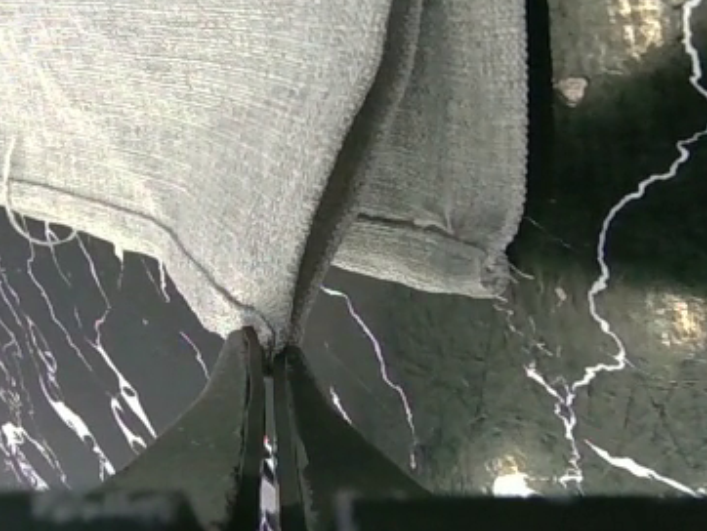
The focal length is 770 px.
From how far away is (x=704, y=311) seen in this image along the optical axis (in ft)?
0.441

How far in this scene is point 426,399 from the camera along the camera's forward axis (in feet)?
0.605

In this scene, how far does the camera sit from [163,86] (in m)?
0.180

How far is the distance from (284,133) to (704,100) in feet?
0.255

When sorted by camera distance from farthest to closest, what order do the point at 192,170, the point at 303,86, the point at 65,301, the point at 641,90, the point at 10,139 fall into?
the point at 65,301
the point at 10,139
the point at 192,170
the point at 303,86
the point at 641,90

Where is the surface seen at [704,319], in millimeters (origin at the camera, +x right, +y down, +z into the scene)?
(59, 9, 135)

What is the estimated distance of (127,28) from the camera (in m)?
0.178

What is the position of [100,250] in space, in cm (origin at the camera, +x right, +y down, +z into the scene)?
(-8.3, -0.5, 24.4)

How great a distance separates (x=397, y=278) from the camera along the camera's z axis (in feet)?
0.544

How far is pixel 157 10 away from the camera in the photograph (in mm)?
170

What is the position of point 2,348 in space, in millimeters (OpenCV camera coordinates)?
(-160, 38, 335)

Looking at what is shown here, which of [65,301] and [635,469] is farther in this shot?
[65,301]

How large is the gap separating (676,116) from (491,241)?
0.039 meters

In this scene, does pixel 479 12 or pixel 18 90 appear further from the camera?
pixel 18 90

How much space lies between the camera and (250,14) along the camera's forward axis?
155mm

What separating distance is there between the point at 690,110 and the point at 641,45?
12 millimetres

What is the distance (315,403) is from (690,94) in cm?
7.3

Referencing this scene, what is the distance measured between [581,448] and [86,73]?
150 millimetres

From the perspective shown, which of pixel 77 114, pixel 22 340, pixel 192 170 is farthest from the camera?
pixel 22 340

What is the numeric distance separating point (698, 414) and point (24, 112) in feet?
0.630

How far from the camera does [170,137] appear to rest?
186 mm

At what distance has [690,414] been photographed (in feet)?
0.476

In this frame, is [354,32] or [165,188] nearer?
[354,32]
